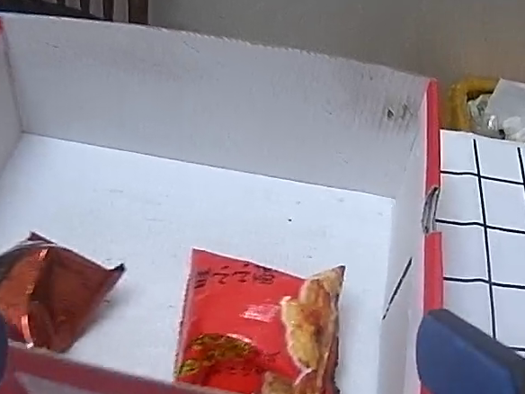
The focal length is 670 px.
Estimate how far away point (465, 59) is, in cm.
124.8
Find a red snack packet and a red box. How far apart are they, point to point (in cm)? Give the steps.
Red snack packet: pixel (256, 327), depth ≈ 31.6 cm
Red box: pixel (137, 145), depth ≈ 46.4 cm
Difference in the image plane ≈ 11.7 cm
Depth difference = 46.4 - 31.6 = 14.8 cm
Straight-line distance = √(difference in the image plane² + depth difference²) = √(11.7² + 14.8²) = 18.9 cm
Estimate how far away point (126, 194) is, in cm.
44.6
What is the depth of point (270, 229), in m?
0.431
